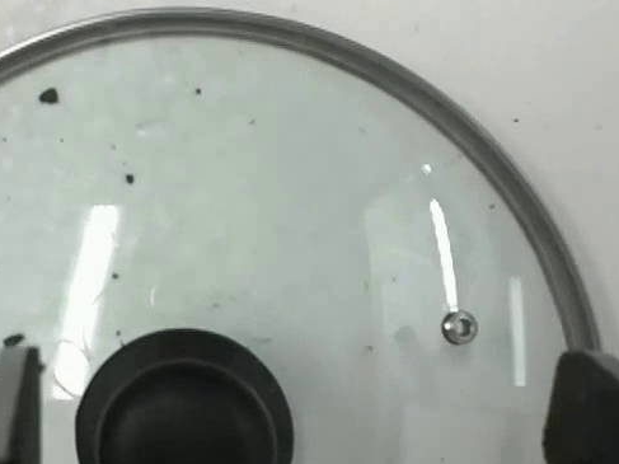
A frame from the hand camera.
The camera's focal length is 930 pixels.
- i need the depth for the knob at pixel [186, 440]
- About 0.272 m from the camera.
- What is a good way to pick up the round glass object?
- Grip it by the black knob in the middle and lift it gently, since glass can break.
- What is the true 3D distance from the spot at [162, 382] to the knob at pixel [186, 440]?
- Best guess: 0.019 m.
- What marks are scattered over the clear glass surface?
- Small dark specks
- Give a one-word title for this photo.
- Lid
